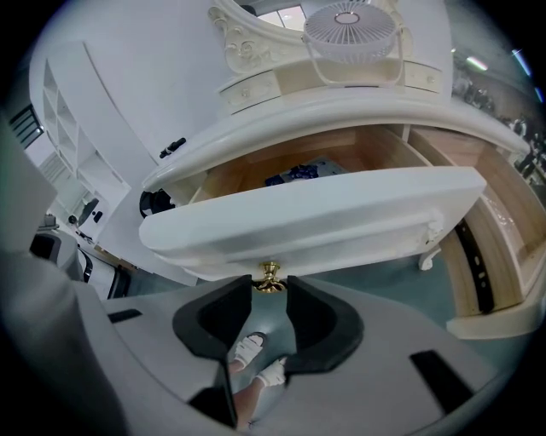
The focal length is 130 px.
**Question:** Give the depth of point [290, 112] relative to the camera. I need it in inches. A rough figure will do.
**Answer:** Approx. 4 inches

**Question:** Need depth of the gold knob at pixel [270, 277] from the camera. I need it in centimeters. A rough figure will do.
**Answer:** Approx. 11 centimeters

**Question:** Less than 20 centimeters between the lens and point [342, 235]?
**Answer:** Yes

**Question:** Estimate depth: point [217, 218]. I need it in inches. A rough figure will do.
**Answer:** Approx. 4 inches

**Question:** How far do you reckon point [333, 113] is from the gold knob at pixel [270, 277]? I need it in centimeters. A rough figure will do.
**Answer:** Approx. 16 centimeters

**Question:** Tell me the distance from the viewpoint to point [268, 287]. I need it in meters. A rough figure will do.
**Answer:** Approx. 0.11 meters

